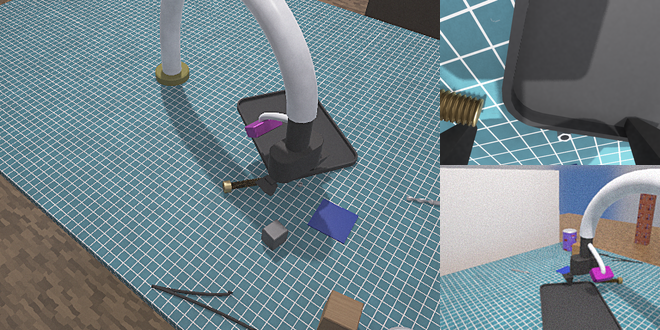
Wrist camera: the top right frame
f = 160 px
[request] Depth estimate for the spot at (460, 68), please.
Options: 16 centimeters | 8 centimeters | 4 centimeters
[reply] 8 centimeters
[request] Depth estimate for the nut @ (564, 137), please.
Options: 38 centimeters | 68 centimeters | 22 centimeters | 12 centimeters
[reply] 12 centimeters
[request] Depth estimate for the spot at (549, 48), please.
Options: 8 centimeters | 16 centimeters
[reply] 8 centimeters
[request] Depth estimate for the spot at (539, 119), please.
Options: 10 centimeters | 14 centimeters
[reply] 10 centimeters
[request] Depth estimate for the spot at (548, 6), please.
Options: 6 centimeters | 4 centimeters
[reply] 6 centimeters
